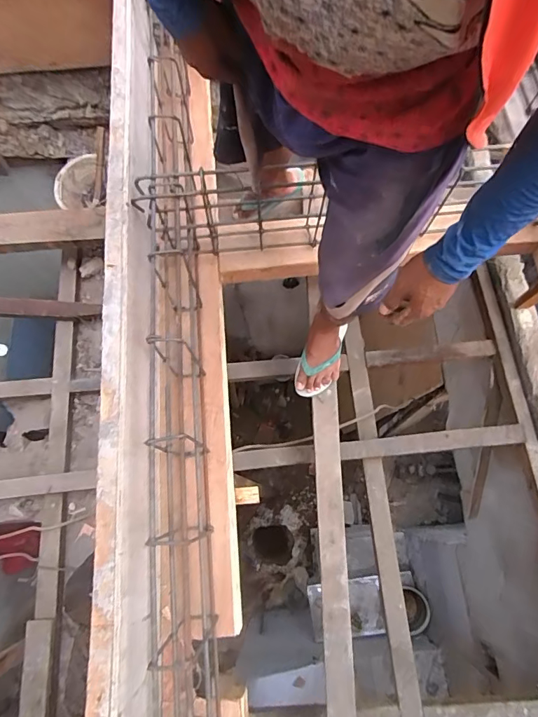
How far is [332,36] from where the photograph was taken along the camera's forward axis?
0.288 meters

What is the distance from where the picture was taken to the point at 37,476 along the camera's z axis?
1.328 meters

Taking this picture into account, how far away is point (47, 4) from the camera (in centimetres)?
124.6

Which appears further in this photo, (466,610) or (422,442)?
(466,610)

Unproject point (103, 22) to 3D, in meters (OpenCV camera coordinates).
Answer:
(-0.479, -0.971, 1.248)

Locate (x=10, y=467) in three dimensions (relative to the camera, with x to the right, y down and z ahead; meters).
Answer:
(-0.841, 0.354, 1.380)

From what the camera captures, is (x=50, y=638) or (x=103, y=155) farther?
(x=103, y=155)

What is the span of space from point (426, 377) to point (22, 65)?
203.4cm

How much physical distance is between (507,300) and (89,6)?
5.015 feet

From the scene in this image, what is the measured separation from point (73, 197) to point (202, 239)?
72.2 centimetres

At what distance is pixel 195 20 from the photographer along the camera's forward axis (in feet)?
1.643

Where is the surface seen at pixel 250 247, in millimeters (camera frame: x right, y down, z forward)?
(-49, -293, 1125)

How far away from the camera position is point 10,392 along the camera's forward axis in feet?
4.547

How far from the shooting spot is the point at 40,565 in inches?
48.83

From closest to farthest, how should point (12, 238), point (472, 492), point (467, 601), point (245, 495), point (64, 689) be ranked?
point (245, 495) < point (64, 689) < point (12, 238) < point (472, 492) < point (467, 601)

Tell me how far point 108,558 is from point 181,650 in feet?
0.788

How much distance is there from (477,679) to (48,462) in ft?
6.429

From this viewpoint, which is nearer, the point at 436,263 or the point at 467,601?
the point at 436,263

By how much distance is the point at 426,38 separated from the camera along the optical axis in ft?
0.828

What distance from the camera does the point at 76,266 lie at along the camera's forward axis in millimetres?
1518

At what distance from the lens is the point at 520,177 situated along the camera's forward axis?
15.59 inches

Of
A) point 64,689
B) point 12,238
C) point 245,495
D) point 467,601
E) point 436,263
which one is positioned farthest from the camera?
point 467,601

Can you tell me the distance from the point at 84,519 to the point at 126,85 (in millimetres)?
1210
